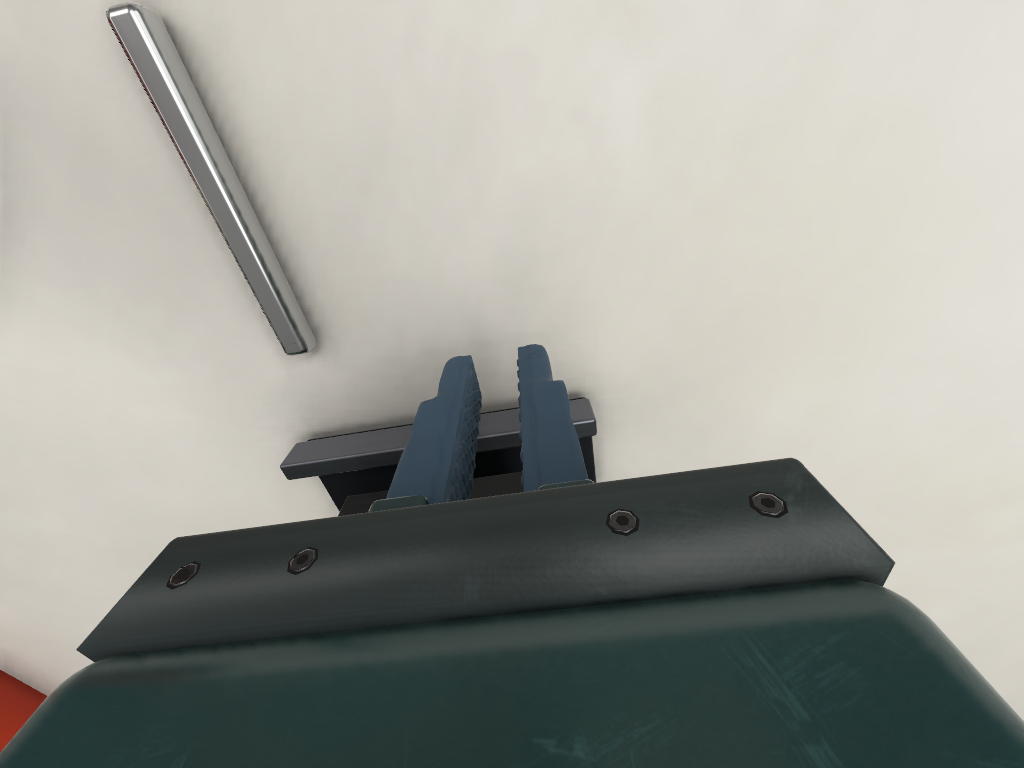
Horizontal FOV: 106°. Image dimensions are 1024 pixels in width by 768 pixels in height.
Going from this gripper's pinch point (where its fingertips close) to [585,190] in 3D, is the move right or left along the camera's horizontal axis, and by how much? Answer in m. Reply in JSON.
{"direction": "right", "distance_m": 0.039}

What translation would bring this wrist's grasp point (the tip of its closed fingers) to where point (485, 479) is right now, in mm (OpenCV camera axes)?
(-9, 55, 51)

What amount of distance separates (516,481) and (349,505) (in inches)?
3.53

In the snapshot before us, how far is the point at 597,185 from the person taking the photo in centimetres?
17.7

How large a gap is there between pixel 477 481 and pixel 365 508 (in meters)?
0.059

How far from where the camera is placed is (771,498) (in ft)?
0.185

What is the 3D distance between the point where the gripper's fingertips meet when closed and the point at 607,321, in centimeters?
8.6

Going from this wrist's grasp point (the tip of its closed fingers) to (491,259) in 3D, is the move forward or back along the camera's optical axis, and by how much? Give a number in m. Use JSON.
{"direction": "forward", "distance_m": 0.040}

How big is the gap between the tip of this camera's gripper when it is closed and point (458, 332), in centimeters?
6.9

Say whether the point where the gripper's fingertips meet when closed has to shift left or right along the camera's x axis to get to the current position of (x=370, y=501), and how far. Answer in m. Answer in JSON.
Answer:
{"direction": "left", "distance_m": 0.070}

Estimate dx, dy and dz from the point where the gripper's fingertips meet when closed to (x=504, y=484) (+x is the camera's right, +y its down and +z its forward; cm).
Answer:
(0.1, 5.6, 4.5)

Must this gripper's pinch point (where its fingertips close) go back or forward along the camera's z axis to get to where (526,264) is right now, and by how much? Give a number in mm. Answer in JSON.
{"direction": "forward", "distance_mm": 42}

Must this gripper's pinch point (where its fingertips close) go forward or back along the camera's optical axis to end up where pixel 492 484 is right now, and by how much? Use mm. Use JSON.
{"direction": "forward", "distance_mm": 47}

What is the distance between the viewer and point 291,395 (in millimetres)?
233

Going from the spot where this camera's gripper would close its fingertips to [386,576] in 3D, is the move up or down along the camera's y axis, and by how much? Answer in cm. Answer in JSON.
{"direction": "down", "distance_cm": 3.3}

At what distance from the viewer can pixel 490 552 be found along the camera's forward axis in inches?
2.25

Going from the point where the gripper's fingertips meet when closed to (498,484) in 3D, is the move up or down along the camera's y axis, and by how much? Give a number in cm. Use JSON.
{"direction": "down", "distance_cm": 5.6}

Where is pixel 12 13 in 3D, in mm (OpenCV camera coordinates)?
(-187, -139, 145)

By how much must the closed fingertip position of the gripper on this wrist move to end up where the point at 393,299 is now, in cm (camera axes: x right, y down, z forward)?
(-5.7, -4.0, 5.0)
